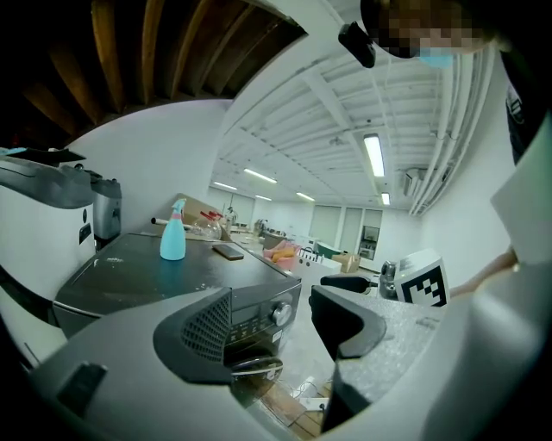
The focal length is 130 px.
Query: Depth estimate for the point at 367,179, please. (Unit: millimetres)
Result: 2983 mm.
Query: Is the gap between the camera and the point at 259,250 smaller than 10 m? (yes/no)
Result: Yes.
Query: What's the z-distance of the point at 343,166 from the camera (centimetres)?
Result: 284.6 cm.
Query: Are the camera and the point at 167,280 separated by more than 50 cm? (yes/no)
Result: No.
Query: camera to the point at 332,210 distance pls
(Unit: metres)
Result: 5.340 m.
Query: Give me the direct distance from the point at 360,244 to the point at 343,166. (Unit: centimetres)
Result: 359.3 cm.
